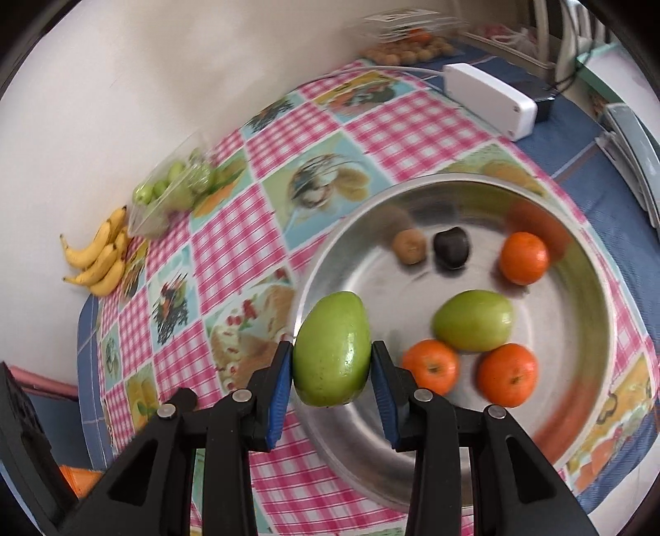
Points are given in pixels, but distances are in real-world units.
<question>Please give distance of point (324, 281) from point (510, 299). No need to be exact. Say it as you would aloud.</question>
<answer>one hundred thirty-nine millimetres</answer>
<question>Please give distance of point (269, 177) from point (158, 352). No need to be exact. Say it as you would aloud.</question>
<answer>two hundred seventy-two millimetres</answer>
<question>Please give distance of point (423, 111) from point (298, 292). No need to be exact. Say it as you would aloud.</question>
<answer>two hundred forty-eight millimetres</answer>
